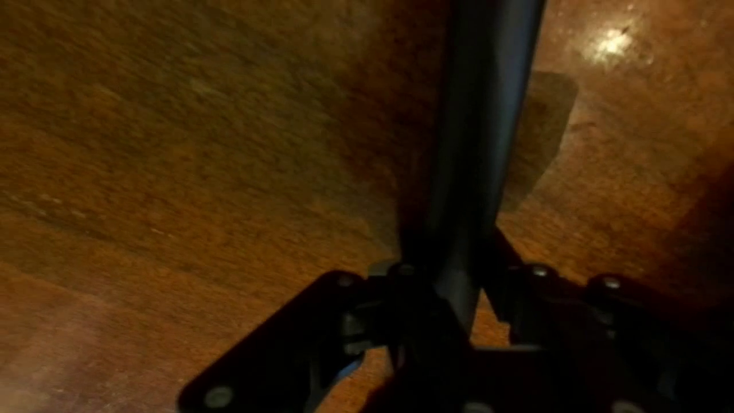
nearer the camera? the rod near (481, 115) or point (563, 248) Answer: rod near (481, 115)
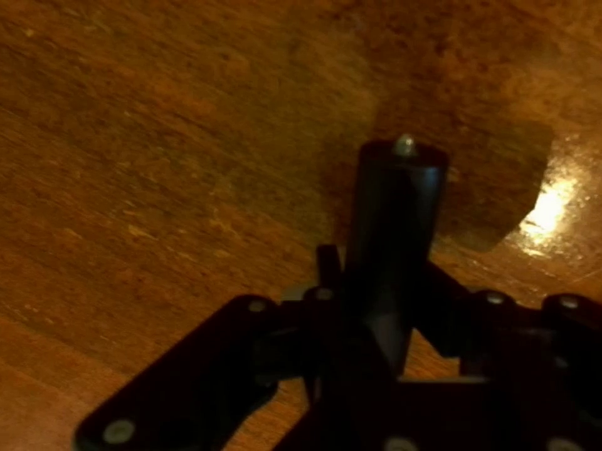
nearer the camera? point (129, 201) or point (406, 94) Answer: point (406, 94)
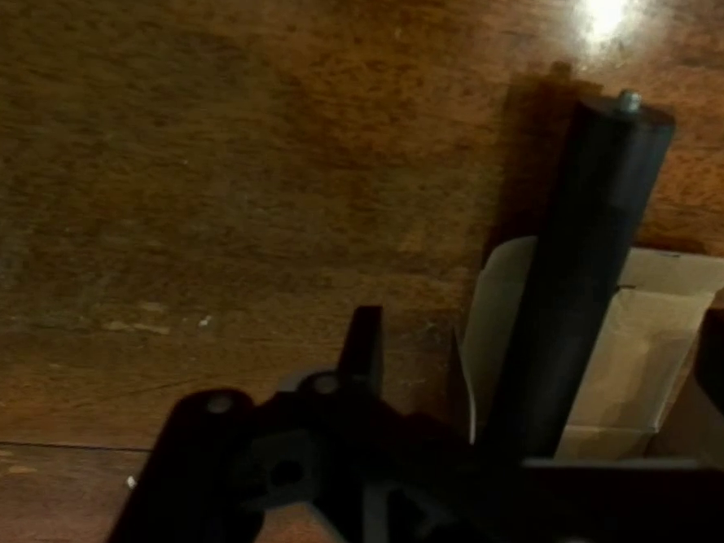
nearer the camera? the open cardboard box near (626, 353) or the black rod near (581, 271) Answer: black rod
